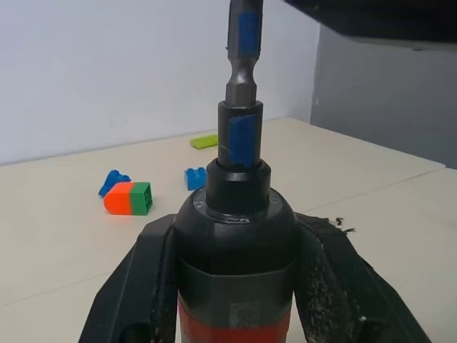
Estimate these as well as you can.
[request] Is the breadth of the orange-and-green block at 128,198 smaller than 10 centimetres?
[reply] yes
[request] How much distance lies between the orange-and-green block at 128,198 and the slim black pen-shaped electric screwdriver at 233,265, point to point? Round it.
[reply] Estimated: 31 centimetres.
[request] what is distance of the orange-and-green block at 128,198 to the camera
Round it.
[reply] Looks like 37 centimetres.
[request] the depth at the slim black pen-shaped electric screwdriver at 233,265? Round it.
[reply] That's 7 centimetres.
